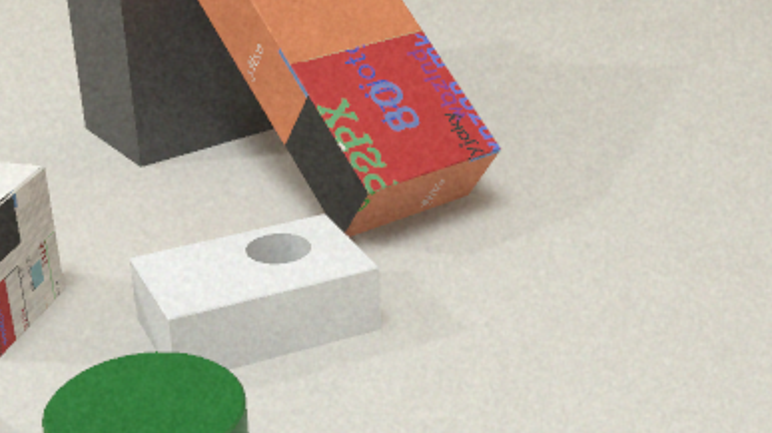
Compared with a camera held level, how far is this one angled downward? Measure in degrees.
26°

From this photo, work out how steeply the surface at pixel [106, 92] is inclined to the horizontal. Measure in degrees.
90°

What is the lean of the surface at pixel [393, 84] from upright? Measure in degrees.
54°

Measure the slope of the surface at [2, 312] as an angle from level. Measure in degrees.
90°

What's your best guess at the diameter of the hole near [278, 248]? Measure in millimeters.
20 mm

